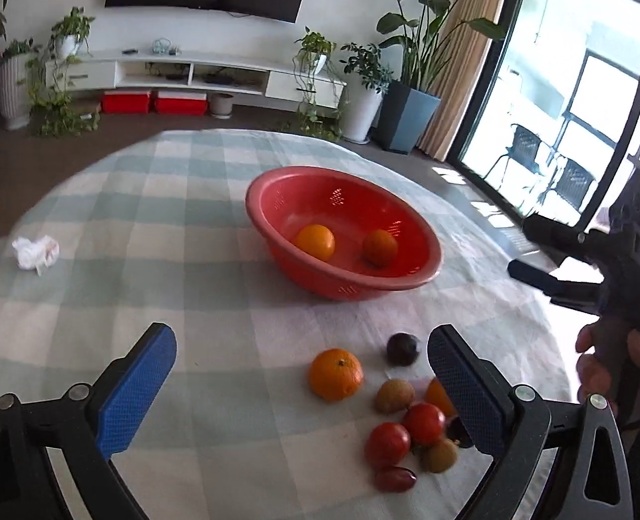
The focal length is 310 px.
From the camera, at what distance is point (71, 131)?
1.26 metres

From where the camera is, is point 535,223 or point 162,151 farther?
point 162,151

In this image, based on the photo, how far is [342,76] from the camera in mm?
1956

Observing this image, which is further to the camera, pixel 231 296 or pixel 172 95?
pixel 172 95

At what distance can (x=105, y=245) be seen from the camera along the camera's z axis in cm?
24.1

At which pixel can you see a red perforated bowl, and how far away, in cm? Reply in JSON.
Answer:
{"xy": [420, 247], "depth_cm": 31.1}

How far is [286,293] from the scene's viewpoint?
280mm

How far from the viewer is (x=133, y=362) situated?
0.247 feet

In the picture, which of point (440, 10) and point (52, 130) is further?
point (440, 10)

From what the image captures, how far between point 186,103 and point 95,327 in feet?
6.62

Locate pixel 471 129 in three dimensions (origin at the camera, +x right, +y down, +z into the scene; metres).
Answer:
(1.416, -1.168, 2.397)

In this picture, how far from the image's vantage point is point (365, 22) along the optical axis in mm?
1823

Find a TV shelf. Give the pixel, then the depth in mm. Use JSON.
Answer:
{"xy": [192, 75], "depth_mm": 1570}

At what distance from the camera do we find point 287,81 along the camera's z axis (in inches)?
67.92

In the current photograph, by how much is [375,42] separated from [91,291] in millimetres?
2559

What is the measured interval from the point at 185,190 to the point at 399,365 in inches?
12.34

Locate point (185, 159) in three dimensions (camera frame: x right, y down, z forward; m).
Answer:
(-0.199, -0.147, 0.406)

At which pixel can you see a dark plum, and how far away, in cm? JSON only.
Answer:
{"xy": [403, 349], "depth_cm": 24.9}

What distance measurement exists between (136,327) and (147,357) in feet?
0.48

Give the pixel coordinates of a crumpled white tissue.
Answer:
[35,253]

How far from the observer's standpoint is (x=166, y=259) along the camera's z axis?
259 millimetres
